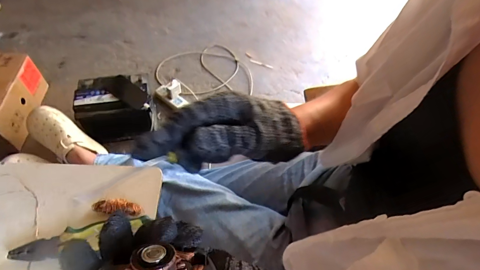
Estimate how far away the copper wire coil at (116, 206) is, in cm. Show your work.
Endpoints: (91, 205), (142, 209)
Real size ≈ 8.3 cm
Size in pixels = √((142 - 91)² + (209 - 205)²) = 51 px
Focal length ≈ 280 px
Depth = focal length · real size / size in pixels = 280 · 8.3 / 51 = 45.6 cm
